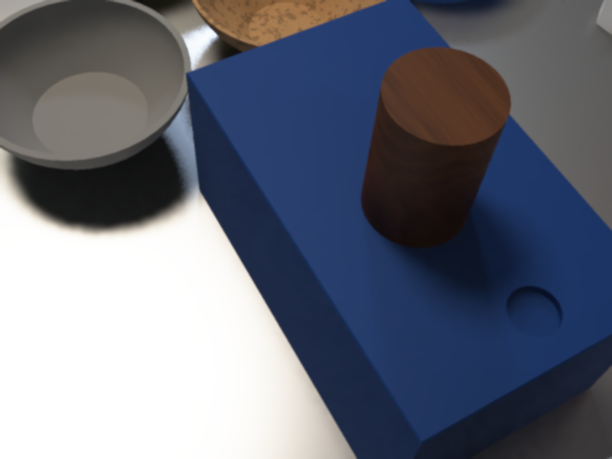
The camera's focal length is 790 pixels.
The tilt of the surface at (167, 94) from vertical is 39°.
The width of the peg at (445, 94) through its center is 1.3 inches.
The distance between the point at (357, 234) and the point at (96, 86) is 6.6 inches.
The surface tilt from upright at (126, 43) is 39°.
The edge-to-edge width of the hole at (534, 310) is 0.7 inches.
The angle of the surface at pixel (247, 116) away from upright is 90°.
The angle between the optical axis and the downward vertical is 32°.
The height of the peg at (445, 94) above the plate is 2.0 inches.
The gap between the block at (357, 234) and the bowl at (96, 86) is 0.5 inches.
